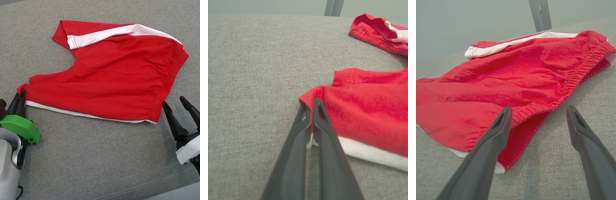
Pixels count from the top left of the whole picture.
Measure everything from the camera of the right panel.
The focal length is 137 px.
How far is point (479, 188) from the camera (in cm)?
5.8
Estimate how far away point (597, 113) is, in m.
0.147
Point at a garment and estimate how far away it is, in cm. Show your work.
Location: (511, 83)
Endpoints: (442, 144), (551, 31)
Apparent span = √((551 - 442)² + (144 - 31)²) = 157 px
True span ≈ 24.4 cm
Distance = focal length × true span / apparent span = 137 × 24.4 / 157 = 21.3 cm
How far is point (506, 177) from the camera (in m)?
0.131
